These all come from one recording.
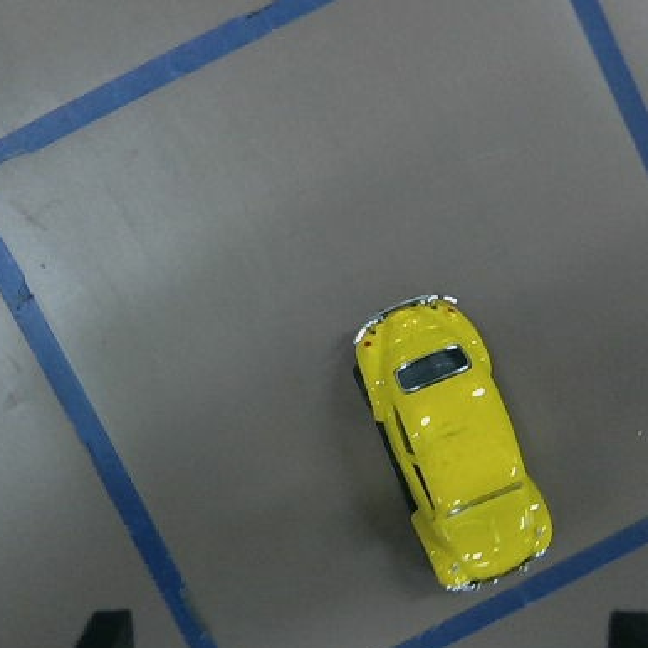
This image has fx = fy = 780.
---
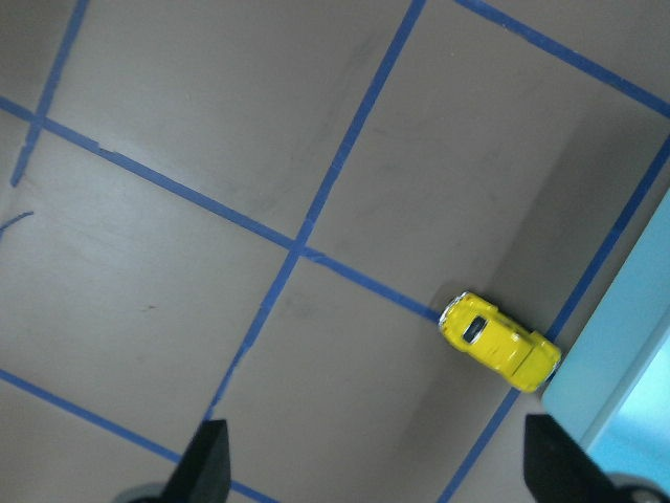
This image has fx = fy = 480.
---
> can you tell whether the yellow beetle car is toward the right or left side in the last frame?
right
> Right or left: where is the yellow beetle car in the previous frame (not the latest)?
right
